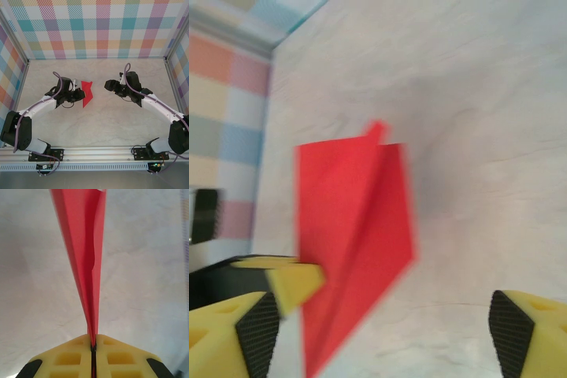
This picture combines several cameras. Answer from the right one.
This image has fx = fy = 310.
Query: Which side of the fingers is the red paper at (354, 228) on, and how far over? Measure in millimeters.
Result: That's 20 mm to the left.
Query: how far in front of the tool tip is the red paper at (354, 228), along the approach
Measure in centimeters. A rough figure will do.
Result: About 13 cm.
